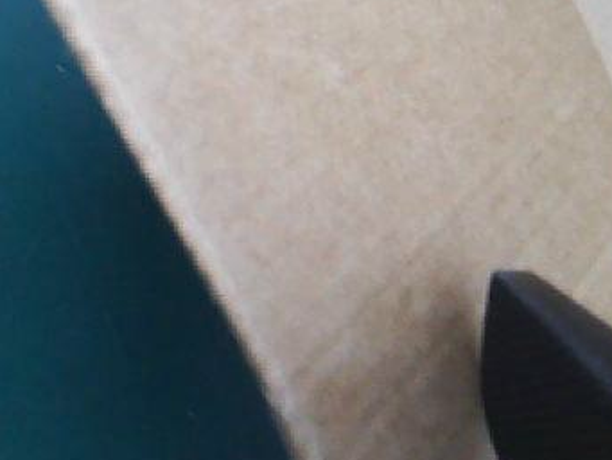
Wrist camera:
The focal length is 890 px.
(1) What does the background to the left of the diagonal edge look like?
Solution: A plain, dark teal surface
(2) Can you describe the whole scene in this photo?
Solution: A blurry close-up shows a light brown, cardboard-like surface with a straight edge running diagonally across the view. Beyond that edge on the left is a dark teal area, and a dark, pointed piece, probably part of the gripper, comes in at the lower right.
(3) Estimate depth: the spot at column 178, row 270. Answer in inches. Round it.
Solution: approx. 9 inches
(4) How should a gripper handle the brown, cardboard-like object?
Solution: Hold it by an edge with gentle pressure so it doesn't get crushed or dented.
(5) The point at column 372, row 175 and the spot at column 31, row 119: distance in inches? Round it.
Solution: approx. 5 inches
